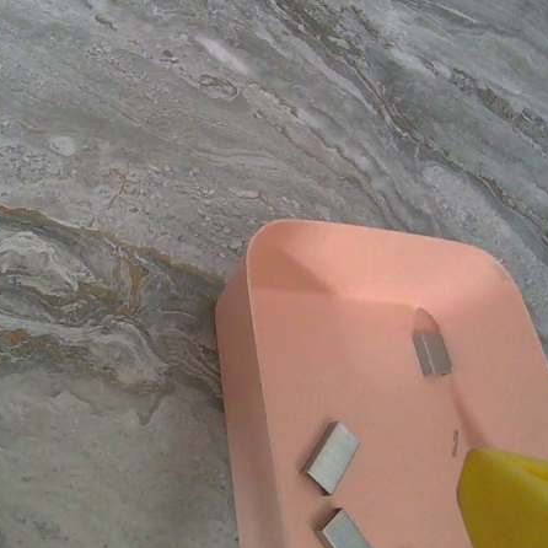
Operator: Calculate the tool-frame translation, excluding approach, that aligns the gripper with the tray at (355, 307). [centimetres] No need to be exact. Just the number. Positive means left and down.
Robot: -6, 3
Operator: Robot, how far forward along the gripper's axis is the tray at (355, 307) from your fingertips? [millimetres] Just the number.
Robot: 128
